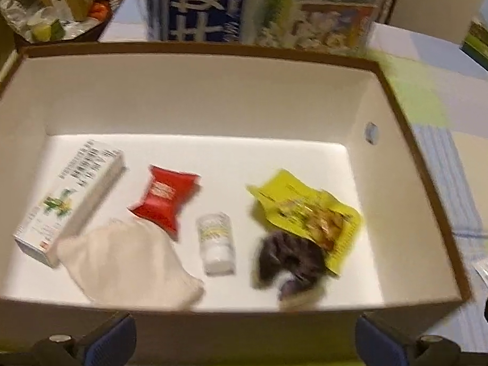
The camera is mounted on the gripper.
Question: In the image, is the open brown-rimmed box at column 198, row 97 down or up with respect to the pale cloth pouch?
Answer: up

Question: If the pale cloth pouch stays put, which way does the dark scrunchie go to reach it, right or left?
Answer: left

Question: Which direction, right or left, would a robot push the white medicine carton at column 70, row 204 to get it to the yellow snack packet at column 304, row 214?
Answer: right

Question: Given that the small white bottle won't move, must the white medicine carton at column 70, row 204 go left or right to reach it?
Answer: right

